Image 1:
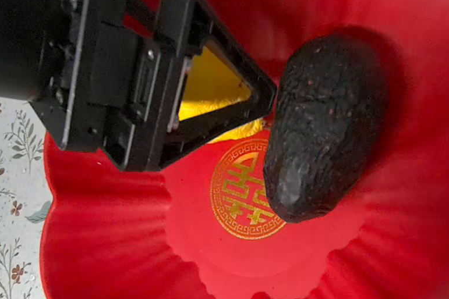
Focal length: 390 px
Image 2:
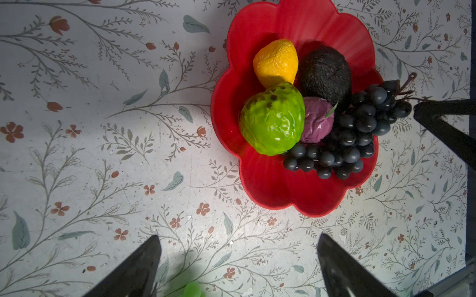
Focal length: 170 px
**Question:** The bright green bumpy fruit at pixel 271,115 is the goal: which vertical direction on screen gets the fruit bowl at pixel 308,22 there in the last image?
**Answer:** Down

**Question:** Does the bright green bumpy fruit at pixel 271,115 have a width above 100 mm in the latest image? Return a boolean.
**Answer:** False

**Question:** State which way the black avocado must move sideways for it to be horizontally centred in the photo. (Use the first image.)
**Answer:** Left

